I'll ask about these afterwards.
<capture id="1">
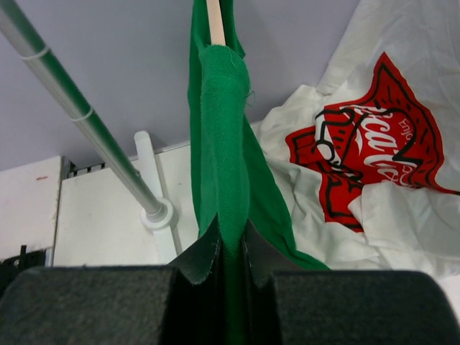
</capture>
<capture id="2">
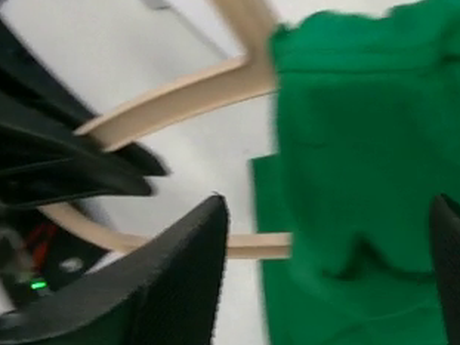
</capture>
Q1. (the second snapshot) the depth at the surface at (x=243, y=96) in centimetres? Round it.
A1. 21 cm

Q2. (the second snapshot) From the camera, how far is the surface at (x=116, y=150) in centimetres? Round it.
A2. 28 cm

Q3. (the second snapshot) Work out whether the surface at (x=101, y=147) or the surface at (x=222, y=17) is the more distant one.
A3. The surface at (x=101, y=147)

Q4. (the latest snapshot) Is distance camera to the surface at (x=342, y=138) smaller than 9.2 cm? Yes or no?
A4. No

